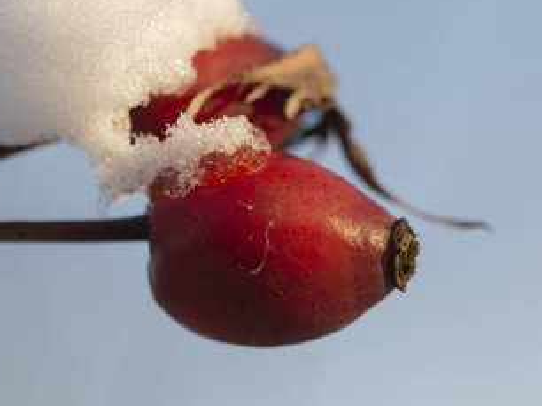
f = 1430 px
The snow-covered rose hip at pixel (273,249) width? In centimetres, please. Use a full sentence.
The width across the snow-covered rose hip at pixel (273,249) works out to 1.2cm.
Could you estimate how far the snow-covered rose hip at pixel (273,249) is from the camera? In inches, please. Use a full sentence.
Relative to the camera, the snow-covered rose hip at pixel (273,249) sits at a depth of 3.5in.
